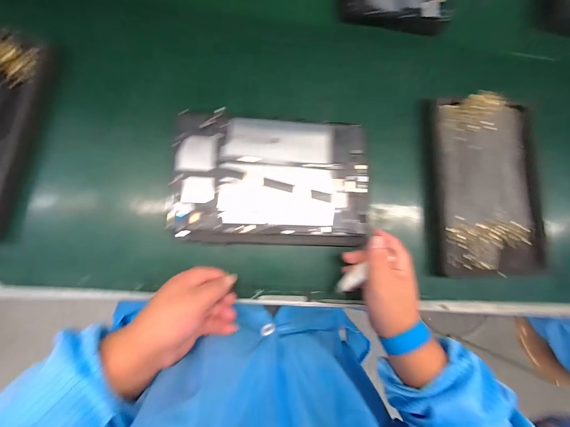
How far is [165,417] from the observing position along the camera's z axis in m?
0.196

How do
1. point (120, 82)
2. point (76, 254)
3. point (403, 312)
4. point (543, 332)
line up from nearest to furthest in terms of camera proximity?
point (403, 312)
point (76, 254)
point (120, 82)
point (543, 332)

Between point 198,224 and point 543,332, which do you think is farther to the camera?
point 543,332

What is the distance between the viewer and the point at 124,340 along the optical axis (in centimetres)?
23.0

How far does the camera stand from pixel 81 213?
317 millimetres

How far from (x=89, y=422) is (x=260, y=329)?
7.55 inches

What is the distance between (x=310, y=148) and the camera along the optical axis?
34.4 cm

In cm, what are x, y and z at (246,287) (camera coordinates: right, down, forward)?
(-4.8, 9.3, 33.5)

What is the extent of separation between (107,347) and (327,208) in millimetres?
263

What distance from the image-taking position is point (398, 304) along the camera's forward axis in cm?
27.8

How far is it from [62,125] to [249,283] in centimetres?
29.3

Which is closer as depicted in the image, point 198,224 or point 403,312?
point 403,312

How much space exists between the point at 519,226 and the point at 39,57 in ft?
2.090

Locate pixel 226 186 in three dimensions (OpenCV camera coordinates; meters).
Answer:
(-0.072, -0.034, 0.329)

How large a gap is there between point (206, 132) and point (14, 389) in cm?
29.0

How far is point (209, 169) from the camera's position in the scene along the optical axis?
32.8 cm

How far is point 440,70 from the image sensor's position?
0.598 m

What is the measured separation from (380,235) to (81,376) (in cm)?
29.3

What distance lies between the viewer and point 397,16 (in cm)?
38.8

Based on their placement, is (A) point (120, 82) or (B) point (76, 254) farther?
(A) point (120, 82)

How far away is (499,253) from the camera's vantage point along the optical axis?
359 millimetres

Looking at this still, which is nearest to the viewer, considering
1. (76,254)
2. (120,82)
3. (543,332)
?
(76,254)

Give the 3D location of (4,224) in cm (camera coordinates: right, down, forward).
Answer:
(-31.0, 1.2, 29.4)
